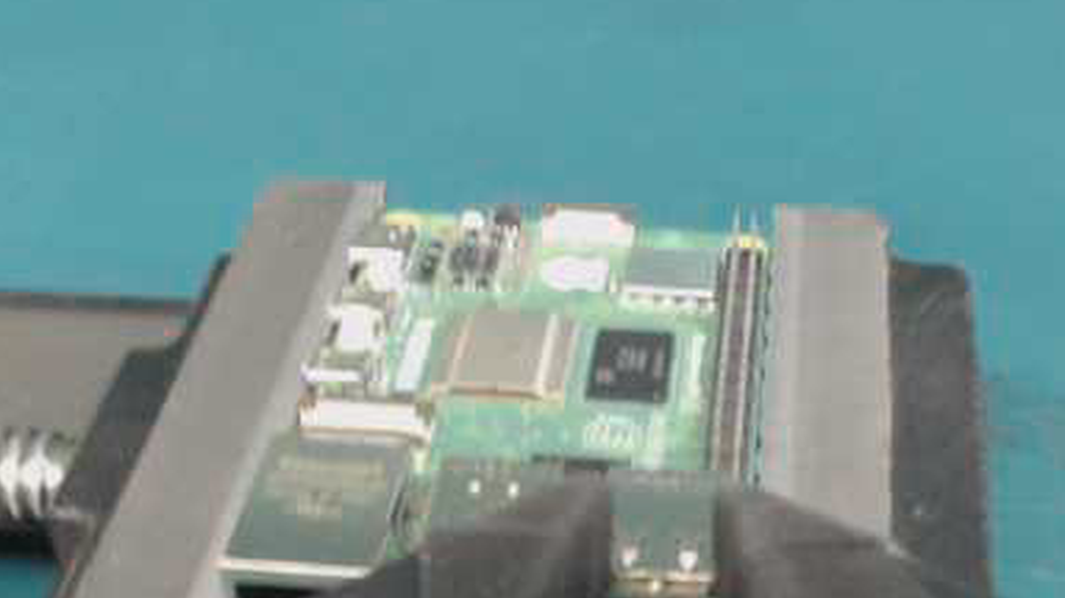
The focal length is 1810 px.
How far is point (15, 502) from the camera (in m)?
0.239
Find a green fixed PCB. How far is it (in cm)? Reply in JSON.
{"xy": [504, 354], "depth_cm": 23.7}
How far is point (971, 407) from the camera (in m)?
0.246
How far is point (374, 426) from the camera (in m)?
0.224
